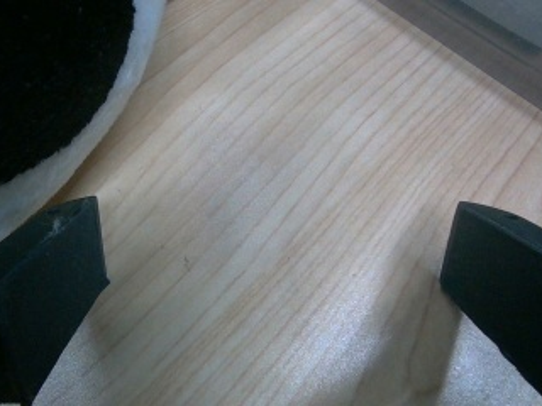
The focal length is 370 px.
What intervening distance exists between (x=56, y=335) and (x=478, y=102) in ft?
0.462

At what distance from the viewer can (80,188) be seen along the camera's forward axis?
10.4 centimetres

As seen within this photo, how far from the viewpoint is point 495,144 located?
0.123m

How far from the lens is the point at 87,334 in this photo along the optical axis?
87 millimetres

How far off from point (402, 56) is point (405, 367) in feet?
0.343

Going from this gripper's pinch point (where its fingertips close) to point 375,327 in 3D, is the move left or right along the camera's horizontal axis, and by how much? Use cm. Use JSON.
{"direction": "right", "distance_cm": 2.7}

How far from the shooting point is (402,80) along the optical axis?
13.2 cm

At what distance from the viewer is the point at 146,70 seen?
0.125 m

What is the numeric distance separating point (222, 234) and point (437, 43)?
0.358 ft

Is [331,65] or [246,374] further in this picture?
[331,65]

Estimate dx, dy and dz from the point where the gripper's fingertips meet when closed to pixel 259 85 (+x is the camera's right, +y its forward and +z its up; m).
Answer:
(-0.003, 0.012, 0.048)

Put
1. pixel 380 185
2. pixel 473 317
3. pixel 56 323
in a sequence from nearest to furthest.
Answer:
1. pixel 56 323
2. pixel 473 317
3. pixel 380 185

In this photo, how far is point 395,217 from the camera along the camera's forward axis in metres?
0.109

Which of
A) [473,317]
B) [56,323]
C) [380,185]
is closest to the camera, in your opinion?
[56,323]

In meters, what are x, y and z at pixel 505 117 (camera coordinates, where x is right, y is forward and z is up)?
(0.077, 0.129, 0.028)

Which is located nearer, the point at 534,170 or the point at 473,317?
the point at 473,317

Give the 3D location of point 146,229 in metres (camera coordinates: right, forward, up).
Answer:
(-0.035, 0.100, -0.007)

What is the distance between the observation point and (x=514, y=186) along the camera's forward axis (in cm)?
11.7

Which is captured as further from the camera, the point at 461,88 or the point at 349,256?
the point at 461,88

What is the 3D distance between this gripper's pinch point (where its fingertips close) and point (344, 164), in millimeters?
30

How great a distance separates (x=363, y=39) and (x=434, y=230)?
7.6 cm

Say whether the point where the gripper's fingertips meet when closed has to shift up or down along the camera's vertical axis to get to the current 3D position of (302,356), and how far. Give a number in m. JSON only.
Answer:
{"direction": "down", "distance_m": 0.030}

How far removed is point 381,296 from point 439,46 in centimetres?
9.9

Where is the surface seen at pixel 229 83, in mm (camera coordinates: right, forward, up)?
(-14, 125, 41)

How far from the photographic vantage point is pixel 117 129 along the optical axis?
0.114 metres

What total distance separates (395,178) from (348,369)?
5.7 cm

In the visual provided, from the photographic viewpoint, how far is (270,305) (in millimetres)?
95
